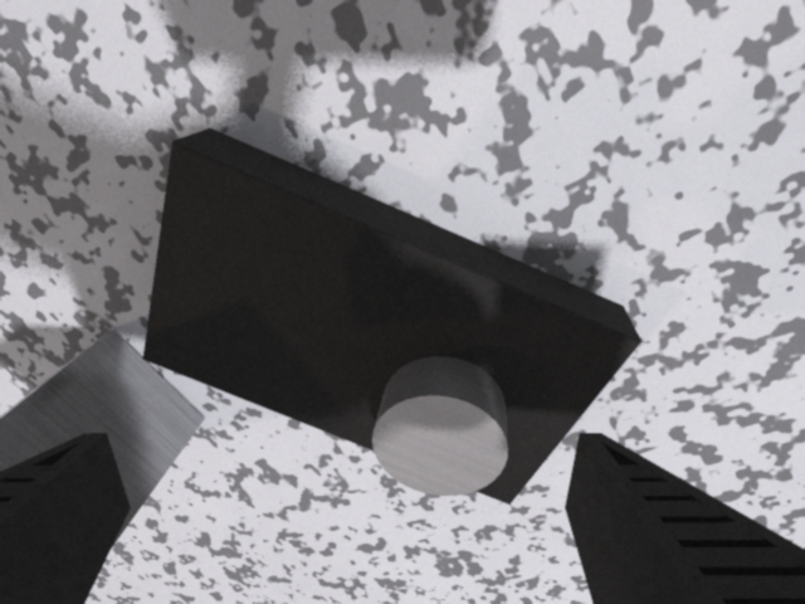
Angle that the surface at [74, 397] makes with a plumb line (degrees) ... 0 deg
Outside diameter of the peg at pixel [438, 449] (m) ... 0.03 meters
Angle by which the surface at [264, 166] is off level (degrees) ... 90 deg
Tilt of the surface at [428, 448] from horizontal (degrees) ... 0 deg
